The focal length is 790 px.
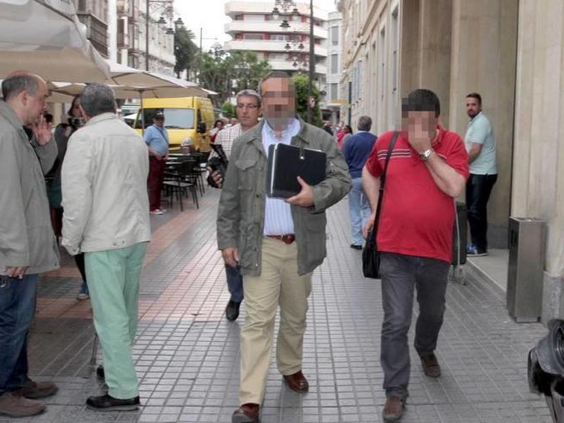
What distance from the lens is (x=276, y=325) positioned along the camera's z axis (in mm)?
7274

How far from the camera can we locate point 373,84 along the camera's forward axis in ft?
96.1

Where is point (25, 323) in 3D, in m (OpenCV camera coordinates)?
(-1.59, 0.69, 4.91)

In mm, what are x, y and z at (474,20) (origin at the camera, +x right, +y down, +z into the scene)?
(2869, -2838, 11653)

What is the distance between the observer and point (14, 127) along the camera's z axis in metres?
4.77

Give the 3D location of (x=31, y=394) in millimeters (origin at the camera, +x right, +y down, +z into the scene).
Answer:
(-1644, 1199, 5211)

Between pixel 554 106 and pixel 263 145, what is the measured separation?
3341 mm

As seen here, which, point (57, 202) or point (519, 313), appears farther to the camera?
point (57, 202)

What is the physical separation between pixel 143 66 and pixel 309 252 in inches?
2729

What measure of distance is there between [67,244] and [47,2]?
2309 millimetres

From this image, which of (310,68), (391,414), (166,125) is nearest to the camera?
(391,414)

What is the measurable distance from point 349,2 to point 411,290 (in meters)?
45.9

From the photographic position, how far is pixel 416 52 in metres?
18.8

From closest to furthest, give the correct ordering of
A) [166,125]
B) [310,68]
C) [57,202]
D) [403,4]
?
[57,202] < [403,4] < [166,125] < [310,68]

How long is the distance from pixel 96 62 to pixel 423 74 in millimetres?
8727

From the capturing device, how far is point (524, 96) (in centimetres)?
817

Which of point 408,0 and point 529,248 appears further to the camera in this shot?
point 408,0

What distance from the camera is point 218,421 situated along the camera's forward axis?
490cm

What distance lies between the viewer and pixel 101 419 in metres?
4.89

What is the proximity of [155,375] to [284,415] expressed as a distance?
48.7 inches

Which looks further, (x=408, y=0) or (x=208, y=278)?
(x=408, y=0)

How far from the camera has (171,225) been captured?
1449cm

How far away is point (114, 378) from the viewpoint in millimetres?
4940
